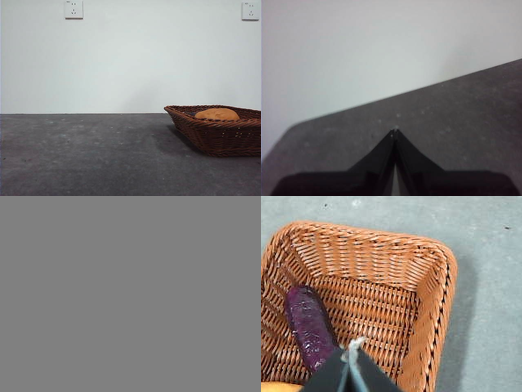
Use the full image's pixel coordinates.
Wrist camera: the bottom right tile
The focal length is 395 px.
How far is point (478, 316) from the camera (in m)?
0.409
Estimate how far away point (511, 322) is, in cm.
40.1
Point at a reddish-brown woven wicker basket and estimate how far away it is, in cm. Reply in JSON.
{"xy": [431, 300], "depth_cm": 37.0}
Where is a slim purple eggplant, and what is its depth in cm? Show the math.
Location: (309, 326)
Opposite edges: (291, 334), (328, 319)
Size in pixels = √((328 − 291)² + (334 − 319)²) = 40 px
Actual size ≈ 3.8 cm
Distance from the camera = focal length × actual size ÷ size in pixels = 395 × 3.8 ÷ 40 = 37.5 cm
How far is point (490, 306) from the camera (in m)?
0.413
